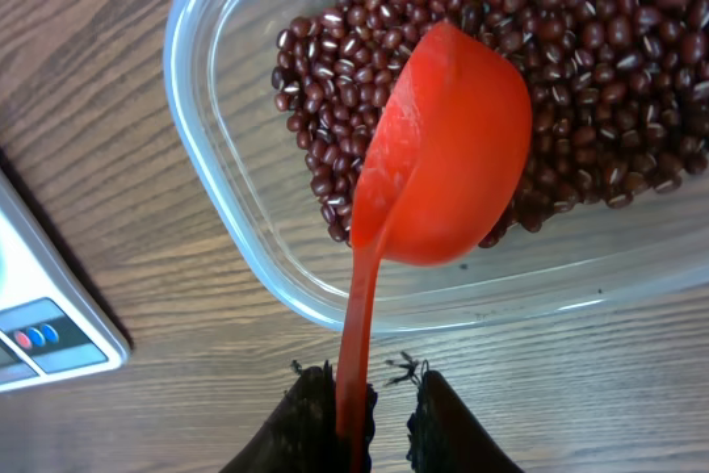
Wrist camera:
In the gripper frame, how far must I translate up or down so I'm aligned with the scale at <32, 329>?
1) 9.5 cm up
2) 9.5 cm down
2
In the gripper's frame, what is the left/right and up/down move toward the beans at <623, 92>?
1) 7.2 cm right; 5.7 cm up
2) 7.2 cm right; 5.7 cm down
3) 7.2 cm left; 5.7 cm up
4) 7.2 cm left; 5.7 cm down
1
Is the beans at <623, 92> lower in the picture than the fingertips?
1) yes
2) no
2
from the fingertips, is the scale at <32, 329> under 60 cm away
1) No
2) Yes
2
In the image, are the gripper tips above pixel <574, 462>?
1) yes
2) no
1
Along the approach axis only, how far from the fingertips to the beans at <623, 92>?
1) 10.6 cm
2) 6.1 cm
2
